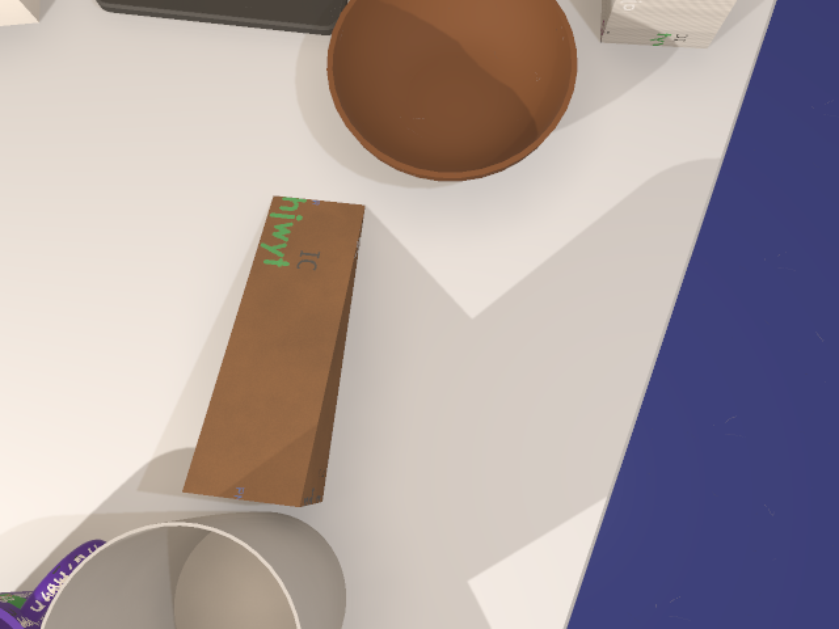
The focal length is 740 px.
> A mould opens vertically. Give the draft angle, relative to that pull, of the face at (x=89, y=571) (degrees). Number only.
0
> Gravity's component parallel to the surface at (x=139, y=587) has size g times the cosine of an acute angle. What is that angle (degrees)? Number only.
2
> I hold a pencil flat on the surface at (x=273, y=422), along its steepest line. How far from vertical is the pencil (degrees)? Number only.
69
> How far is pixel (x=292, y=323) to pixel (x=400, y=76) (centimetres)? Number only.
15.7
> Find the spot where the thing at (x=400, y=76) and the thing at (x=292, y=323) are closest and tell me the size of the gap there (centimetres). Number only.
3.0
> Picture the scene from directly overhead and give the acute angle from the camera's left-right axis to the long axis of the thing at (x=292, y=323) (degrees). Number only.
83
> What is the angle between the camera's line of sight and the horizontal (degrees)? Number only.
78
